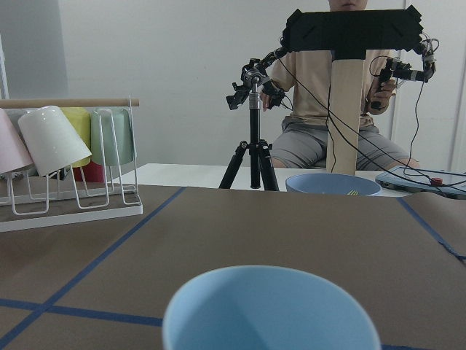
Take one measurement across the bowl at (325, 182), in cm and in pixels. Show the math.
Actual size ~ 19.7 cm
Edges: (285, 181), (379, 185)
Size in pixels = sqrt((379 - 285)**2 + (185 - 181)**2) = 94 px
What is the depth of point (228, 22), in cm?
236.9
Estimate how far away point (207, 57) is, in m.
2.448
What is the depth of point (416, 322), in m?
0.279
